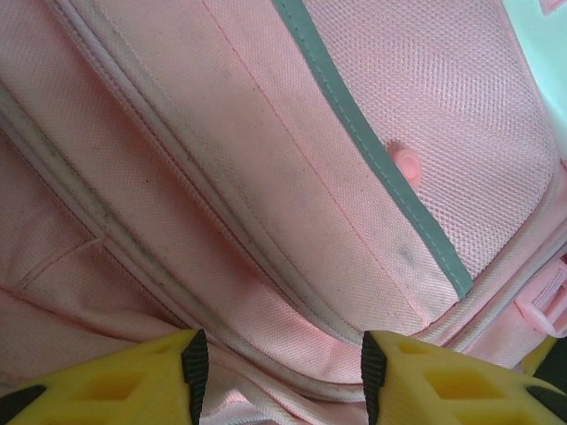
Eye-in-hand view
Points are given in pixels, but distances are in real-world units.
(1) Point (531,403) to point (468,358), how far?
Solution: approx. 1.5 cm
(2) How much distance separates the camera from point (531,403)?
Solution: approx. 5.9 cm
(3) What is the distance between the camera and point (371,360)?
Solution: approx. 8.6 cm
